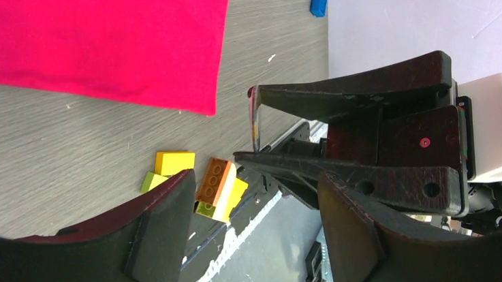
Is the cloth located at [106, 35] within a radius of 10cm around the gripper fingertips? No
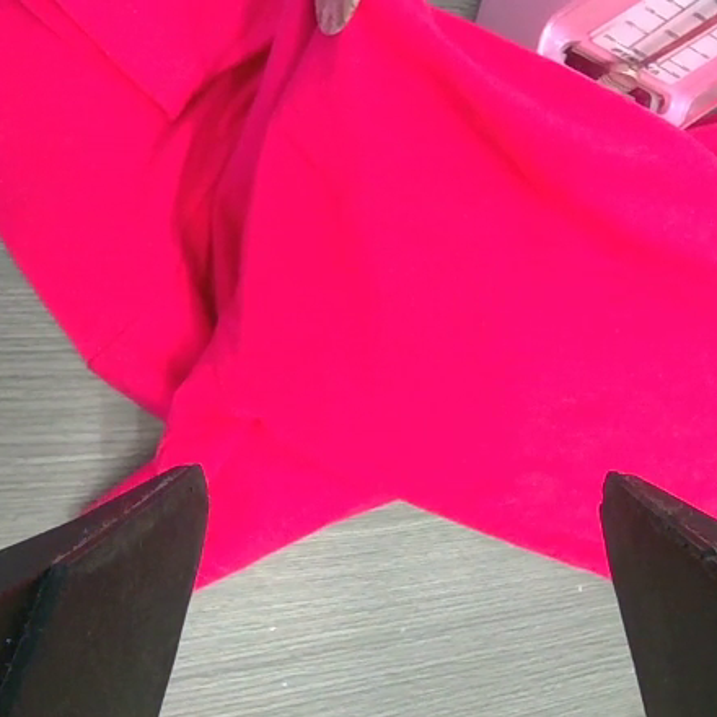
Is the cloth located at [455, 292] within a radius of 37cm around the gripper fingertips? Yes
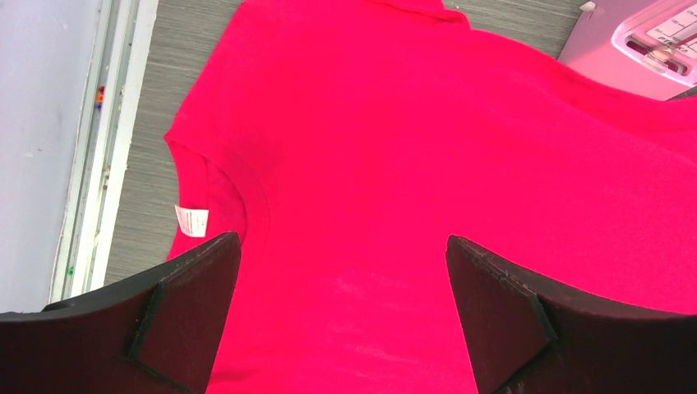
Is the clothing within a radius of 50cm around the gripper fingertips? Yes
